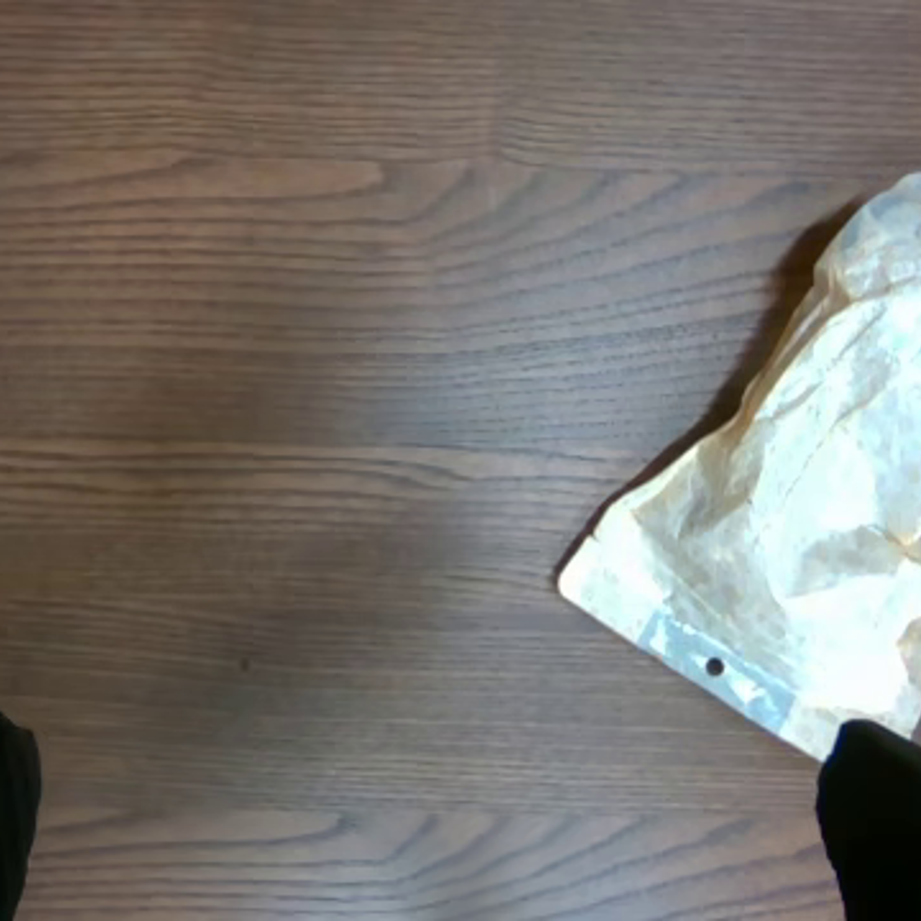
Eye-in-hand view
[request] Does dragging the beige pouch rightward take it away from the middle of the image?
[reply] yes
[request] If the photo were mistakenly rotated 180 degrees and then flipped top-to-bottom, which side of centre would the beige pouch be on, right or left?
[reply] left
